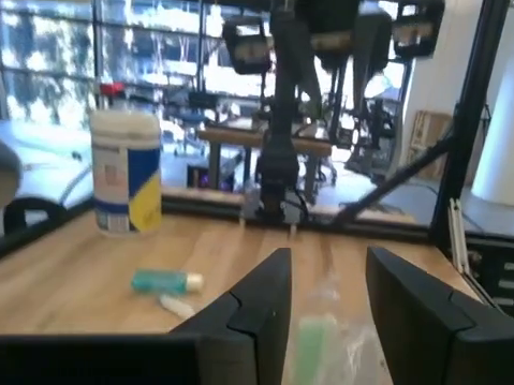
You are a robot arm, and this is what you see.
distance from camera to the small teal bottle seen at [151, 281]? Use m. 0.461 metres.
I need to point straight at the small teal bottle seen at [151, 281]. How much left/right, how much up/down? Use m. 0.209 metres left and 0.210 metres down.
